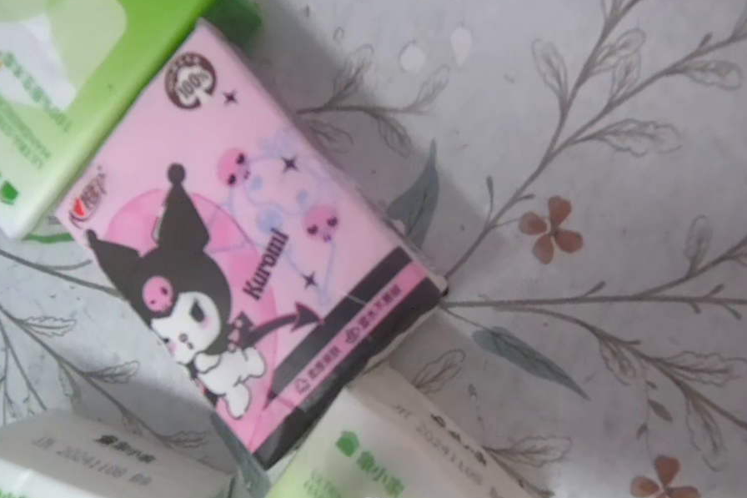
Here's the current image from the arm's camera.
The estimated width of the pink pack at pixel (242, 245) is 2.8 inches.
